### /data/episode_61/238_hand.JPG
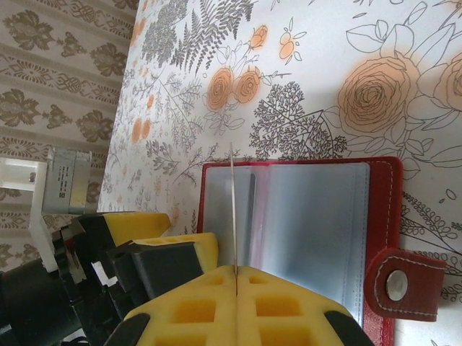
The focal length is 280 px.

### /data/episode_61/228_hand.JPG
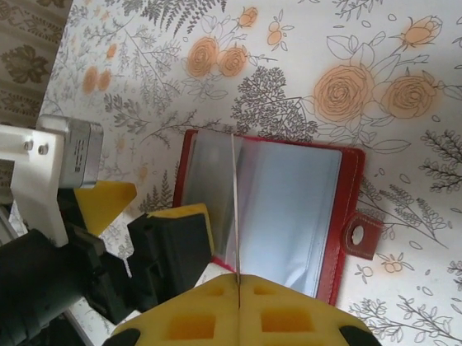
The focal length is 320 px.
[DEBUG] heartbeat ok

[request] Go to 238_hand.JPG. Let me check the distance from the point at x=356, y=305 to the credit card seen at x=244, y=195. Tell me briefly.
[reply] Approximately 9.7 cm.
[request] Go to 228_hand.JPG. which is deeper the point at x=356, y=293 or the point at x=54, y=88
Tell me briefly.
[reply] It would be the point at x=54, y=88.
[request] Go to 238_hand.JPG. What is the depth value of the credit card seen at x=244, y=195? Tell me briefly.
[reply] Maybe 19.9 cm.
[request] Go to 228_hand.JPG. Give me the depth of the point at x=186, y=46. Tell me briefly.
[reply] It's about 31.9 cm away.
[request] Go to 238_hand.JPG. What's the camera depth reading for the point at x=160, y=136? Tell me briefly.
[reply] 35.0 cm.
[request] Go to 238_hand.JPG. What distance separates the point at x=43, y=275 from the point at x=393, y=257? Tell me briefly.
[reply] The distance is about 19.7 cm.
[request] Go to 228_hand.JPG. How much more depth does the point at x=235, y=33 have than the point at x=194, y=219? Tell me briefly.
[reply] 6.5 cm behind.
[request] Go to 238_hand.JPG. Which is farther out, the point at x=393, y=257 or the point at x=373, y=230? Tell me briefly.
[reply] The point at x=373, y=230.
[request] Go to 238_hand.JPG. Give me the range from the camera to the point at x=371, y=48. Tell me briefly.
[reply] That's 14.5 cm.
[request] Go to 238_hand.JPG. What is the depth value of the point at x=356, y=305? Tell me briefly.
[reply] I'd say 12.8 cm.
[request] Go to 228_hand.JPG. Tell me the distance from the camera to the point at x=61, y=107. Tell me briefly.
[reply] It's about 48.3 cm away.
